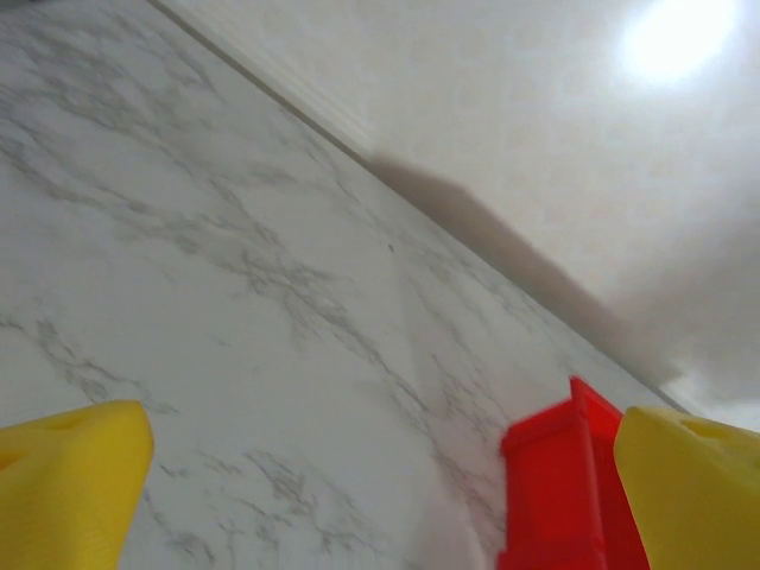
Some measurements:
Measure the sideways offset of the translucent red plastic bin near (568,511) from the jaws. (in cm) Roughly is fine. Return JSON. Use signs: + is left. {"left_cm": -12}
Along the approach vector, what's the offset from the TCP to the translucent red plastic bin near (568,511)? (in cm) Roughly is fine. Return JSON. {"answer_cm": 12}
